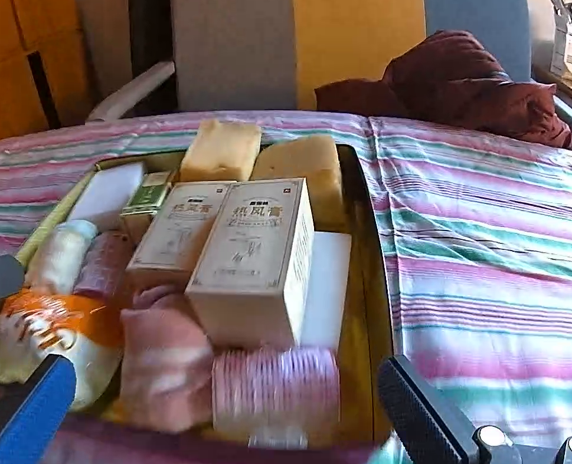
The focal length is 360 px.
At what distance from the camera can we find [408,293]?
25.8 cm

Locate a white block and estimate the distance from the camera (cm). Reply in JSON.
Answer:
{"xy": [109, 197], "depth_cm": 29.5}

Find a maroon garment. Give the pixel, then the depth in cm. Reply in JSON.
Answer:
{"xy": [463, 85], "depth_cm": 46.9}

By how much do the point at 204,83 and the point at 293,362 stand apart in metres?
1.006

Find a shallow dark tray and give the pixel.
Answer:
(369,250)

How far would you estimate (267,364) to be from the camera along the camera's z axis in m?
0.172

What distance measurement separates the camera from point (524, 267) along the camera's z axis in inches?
10.91

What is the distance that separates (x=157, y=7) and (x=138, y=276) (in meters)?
1.123

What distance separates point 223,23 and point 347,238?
0.921 meters

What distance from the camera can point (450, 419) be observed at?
76 mm

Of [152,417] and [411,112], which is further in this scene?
[411,112]

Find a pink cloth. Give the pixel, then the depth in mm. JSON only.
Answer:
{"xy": [162, 356], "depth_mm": 170}

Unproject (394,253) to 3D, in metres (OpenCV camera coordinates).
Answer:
(0.090, 0.017, 0.291)

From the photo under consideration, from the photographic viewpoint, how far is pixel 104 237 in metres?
0.262

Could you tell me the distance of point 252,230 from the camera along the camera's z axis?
196 millimetres

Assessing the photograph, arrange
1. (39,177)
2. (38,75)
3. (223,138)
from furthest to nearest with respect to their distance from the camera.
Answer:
(38,75), (39,177), (223,138)

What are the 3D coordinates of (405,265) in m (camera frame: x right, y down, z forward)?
(0.096, 0.025, 0.280)

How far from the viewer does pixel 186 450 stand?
0.555ft

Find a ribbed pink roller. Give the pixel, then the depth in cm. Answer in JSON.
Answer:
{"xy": [274, 385], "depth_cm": 16.4}

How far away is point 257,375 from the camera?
0.167 metres

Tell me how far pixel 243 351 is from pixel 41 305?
129 mm

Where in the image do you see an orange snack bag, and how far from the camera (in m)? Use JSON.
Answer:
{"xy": [50, 332], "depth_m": 0.173}

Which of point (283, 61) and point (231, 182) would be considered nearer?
point (231, 182)
